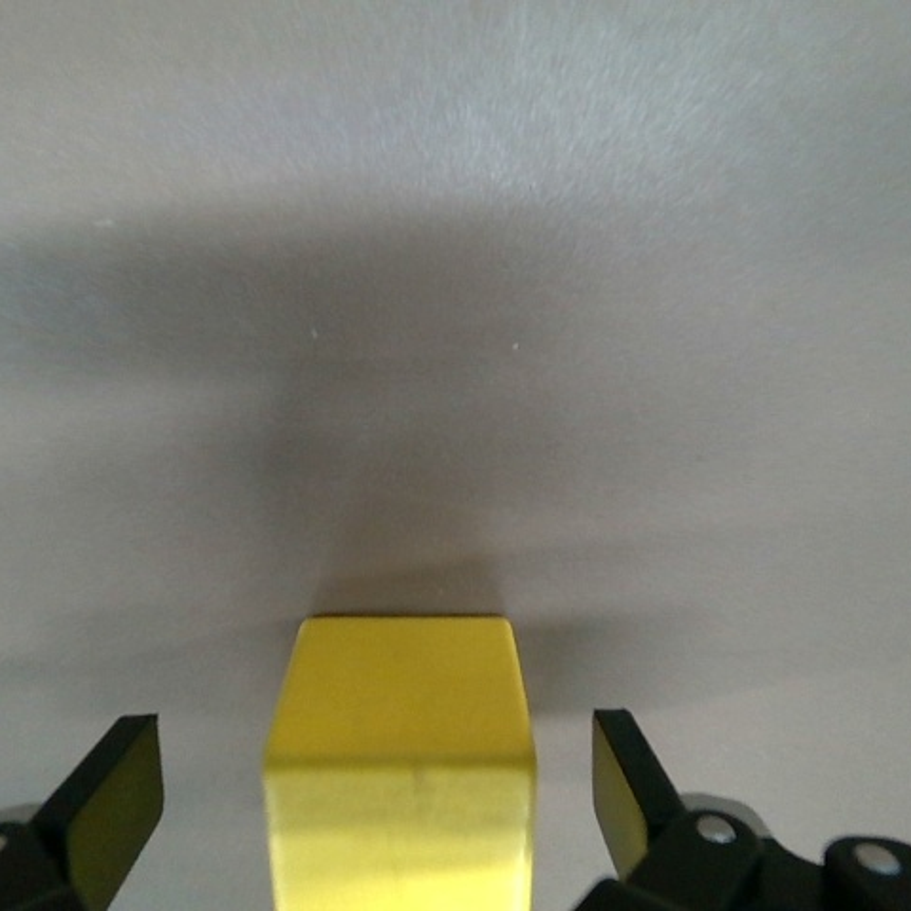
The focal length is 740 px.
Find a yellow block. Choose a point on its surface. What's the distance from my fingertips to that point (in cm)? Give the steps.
Where the fingertips would meet: pixel (377, 726), depth ≈ 16.4 cm
Yellow block: pixel (401, 760), depth ≈ 12.7 cm
Forward = object depth − fingertip depth = 12.7 − 16.4 = -3.7 cm
Right of the fingertips ≈ 0.7 cm
Down from the fingertips ≈ -0.8 cm
Total distance = √(forward² + right² + down²) = √((-3.7)² + 0.7² + (-0.8)²) = 3.8 cm
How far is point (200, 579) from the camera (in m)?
0.17
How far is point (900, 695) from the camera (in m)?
0.18
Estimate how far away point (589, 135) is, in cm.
14.1
